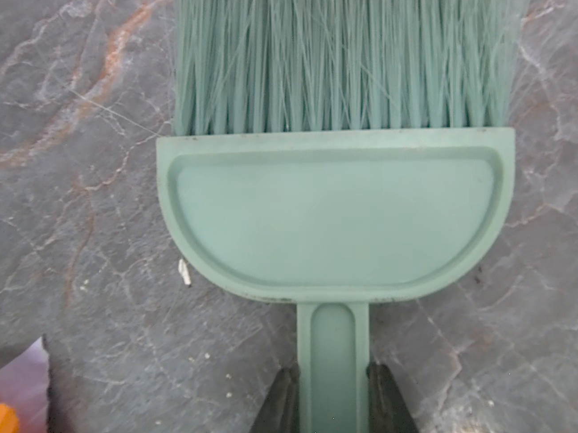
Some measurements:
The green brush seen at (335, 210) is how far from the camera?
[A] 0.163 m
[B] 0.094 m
[B] 0.094 m
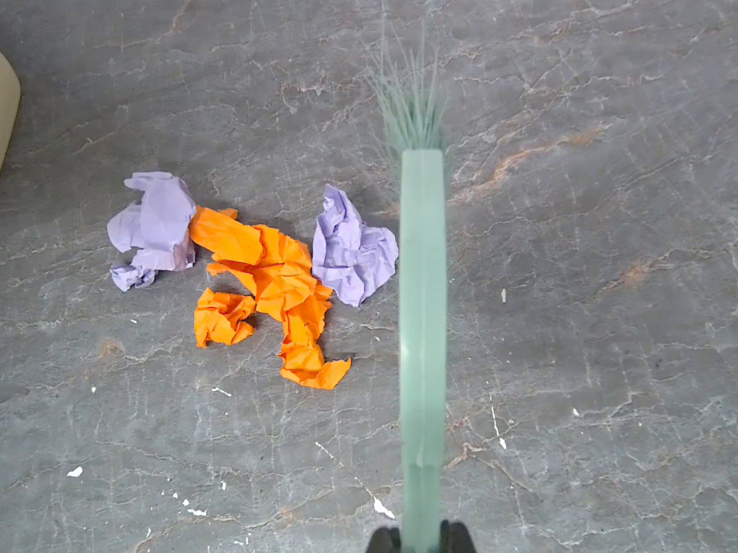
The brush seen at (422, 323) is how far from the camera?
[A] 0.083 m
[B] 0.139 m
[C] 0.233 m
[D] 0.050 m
[A] 0.083 m
